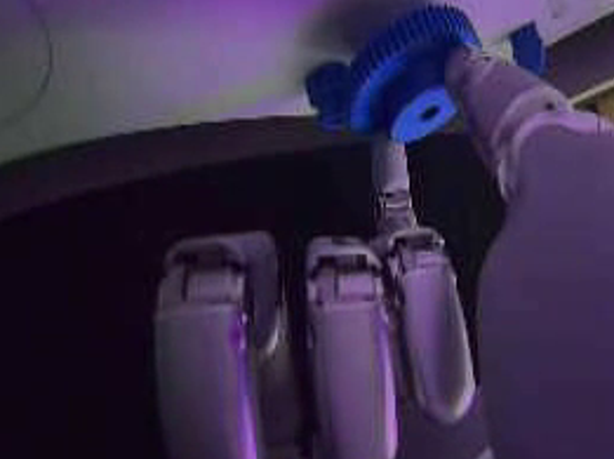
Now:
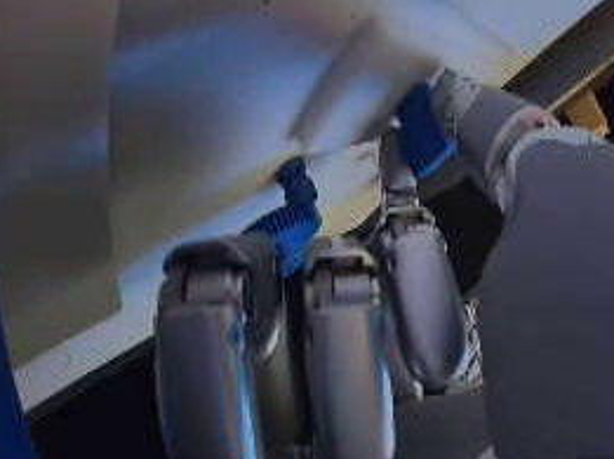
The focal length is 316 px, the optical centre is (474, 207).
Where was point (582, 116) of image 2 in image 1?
[607, 114]
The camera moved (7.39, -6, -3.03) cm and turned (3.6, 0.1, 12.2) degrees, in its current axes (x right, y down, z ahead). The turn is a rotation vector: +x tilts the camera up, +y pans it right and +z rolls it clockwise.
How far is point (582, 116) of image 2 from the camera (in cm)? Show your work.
Same point in image 1: (607, 114)
Lens distortion: too large to triangulate
Depth by eye ≈ 194.6 cm
